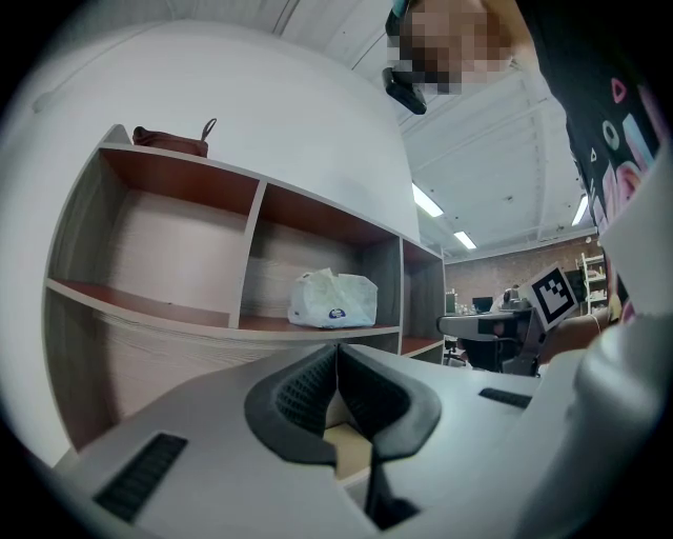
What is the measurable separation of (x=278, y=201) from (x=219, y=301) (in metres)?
0.223

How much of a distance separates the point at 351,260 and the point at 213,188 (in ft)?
1.204

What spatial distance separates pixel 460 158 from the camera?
5.146 ft

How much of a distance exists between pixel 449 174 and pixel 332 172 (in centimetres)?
245.8

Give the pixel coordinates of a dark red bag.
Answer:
[167,139]

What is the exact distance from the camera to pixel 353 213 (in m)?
0.297

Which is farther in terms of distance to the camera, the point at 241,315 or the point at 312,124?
the point at 312,124

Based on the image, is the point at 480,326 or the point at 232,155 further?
the point at 232,155

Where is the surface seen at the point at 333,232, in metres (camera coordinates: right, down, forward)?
(-0.007, -0.087, 0.380)

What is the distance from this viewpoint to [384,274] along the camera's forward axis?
38.6 centimetres

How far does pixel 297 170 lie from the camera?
0.398 m

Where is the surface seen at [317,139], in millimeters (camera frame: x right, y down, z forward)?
(-68, -440, 456)

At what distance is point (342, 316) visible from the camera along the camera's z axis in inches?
10.30

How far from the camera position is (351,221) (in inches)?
12.63

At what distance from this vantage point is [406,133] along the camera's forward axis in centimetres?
145.1

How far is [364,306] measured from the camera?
0.289 metres

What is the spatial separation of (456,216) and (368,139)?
10.571 ft

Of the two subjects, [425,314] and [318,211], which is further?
[425,314]
